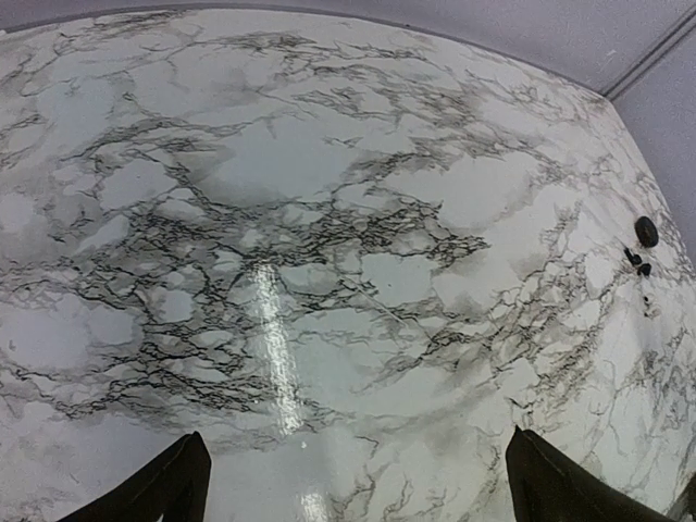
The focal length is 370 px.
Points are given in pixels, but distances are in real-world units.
Based on this photo, what's the distance between pixel (439, 51) and pixel (211, 284)? Round it. Don't use digits. forty-one centimetres
Depth reading at pixel (483, 303)? Round it. Don't use digits. twenty-nine centimetres
Tell me which of pixel (438, 347) and pixel (500, 30) sits nearer to the lens. pixel (438, 347)
Note to self: check how much farther pixel (439, 51) is from the camera than pixel (109, 368). Round it. Don't use digits. twenty-four centimetres
Tell which is farther away: pixel (211, 284) or pixel (541, 49). pixel (541, 49)
Estimate the true distance between pixel (483, 303) and pixel (109, 368). Round it. Don't use digits. twenty-seven centimetres
